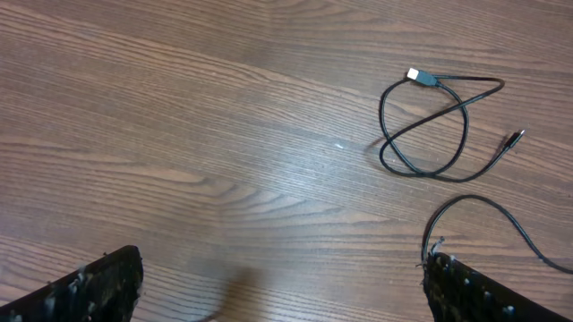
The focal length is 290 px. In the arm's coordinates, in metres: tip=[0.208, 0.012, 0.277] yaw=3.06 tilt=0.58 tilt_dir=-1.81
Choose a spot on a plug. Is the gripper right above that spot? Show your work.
Plug: pixel (423, 77)
Where the gripper would land: (263, 213)
Offset right in the image ≈ 0.217 m
Offset up in the image ≈ 0.189 m
Image right, in the arm's axes = (cos(yaw), sin(yaw)) = (cos(3.06), sin(3.06)) = (-0.997, 0.082)
Image up, in the arm's axes = (-sin(yaw), cos(yaw)) = (-0.082, -0.997)
Move = offset right * image right + offset up * image up = 0.217 * (-0.997, 0.082) + 0.189 * (-0.082, -0.997) = (-0.232, -0.171) m
Goal = tip + move = (0.208, 0.012) + (-0.232, -0.171) = (-0.024, -0.159) m
Length of the move = sqrt((-0.232)^2 + (-0.171)^2) = 0.288 m
Lined up (within 0.02 m)? 0.288 >= 0.02, so no
